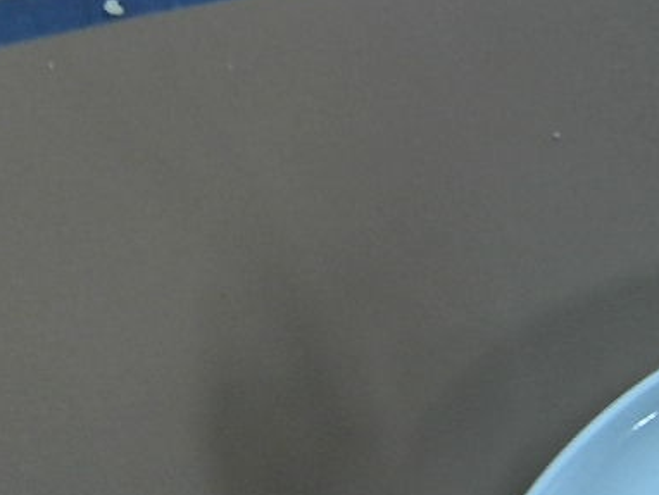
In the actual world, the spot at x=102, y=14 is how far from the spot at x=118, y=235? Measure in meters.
0.046 m
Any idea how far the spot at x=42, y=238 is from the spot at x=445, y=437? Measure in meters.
0.093 m
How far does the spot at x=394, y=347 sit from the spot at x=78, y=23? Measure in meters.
0.095 m
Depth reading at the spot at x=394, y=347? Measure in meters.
0.169 m
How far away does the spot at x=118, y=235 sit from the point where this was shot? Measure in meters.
0.167 m
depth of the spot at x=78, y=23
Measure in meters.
0.168 m
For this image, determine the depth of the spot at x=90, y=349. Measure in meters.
0.168 m
